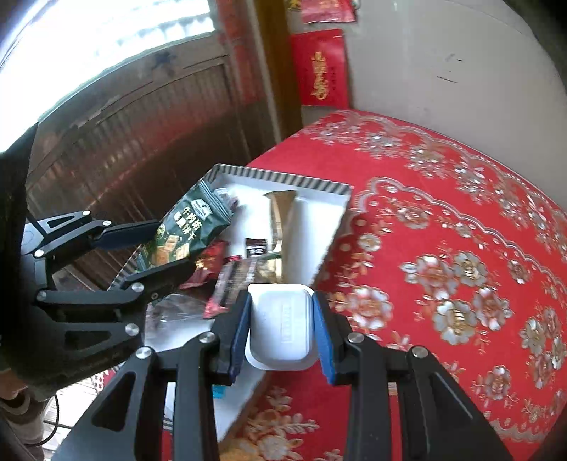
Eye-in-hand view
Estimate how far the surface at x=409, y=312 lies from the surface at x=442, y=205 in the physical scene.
7.3in
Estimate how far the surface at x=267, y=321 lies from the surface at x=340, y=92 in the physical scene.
25.4in
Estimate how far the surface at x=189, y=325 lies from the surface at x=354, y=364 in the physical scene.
7.6in
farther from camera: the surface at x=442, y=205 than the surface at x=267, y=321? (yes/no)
yes
